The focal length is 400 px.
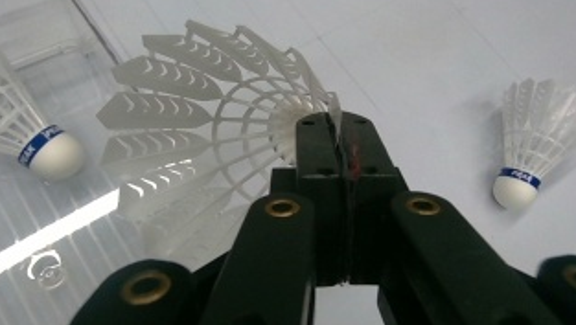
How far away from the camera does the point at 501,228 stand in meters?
0.26

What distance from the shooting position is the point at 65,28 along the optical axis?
0.26 meters

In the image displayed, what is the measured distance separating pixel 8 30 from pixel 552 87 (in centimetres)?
33.8

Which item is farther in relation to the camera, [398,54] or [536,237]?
[398,54]

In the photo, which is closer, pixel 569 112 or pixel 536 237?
pixel 569 112

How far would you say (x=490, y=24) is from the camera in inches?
12.63

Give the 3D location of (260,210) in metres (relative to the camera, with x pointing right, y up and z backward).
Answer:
(-0.005, -0.009, -0.078)

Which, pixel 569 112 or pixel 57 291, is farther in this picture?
pixel 569 112

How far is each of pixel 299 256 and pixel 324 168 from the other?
0.102 ft

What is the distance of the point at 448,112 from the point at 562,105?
71 millimetres

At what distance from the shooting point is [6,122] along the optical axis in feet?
0.65

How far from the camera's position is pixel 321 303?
22.2 cm

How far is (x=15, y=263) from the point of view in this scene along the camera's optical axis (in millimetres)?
209

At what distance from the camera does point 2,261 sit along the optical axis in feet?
0.69

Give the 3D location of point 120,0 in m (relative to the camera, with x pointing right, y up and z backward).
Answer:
(-0.113, 0.109, -0.277)

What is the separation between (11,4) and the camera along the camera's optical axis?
10.41 inches

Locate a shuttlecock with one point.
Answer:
[205,134]

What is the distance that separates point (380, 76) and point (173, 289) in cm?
25.4
